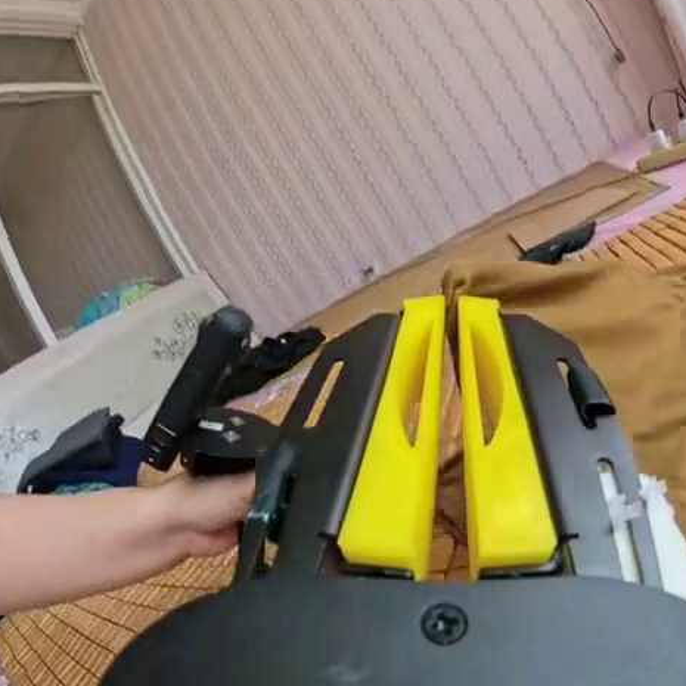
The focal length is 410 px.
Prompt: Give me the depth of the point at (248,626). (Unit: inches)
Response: I'd estimate 2.0 inches.

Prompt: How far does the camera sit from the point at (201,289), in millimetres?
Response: About 2216 millimetres.

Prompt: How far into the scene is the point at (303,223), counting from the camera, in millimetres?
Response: That's 1900 millimetres.

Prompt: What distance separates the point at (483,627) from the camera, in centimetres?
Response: Close to 4.4 centimetres.

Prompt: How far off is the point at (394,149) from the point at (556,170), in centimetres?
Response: 66.7 centimetres or so.

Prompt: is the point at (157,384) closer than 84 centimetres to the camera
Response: No.

